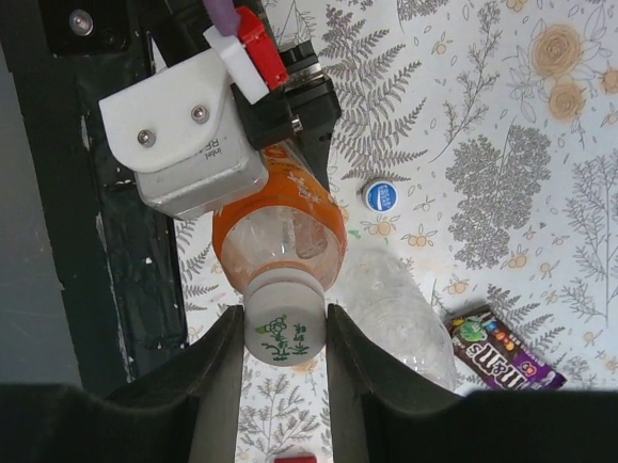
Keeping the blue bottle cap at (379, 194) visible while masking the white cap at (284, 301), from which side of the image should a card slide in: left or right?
left
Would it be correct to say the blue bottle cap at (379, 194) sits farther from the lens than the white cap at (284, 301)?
yes
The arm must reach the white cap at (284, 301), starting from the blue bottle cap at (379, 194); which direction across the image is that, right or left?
left
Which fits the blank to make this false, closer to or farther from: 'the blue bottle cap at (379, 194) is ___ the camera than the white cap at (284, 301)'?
closer to
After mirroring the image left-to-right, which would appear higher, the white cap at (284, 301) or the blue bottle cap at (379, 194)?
the blue bottle cap
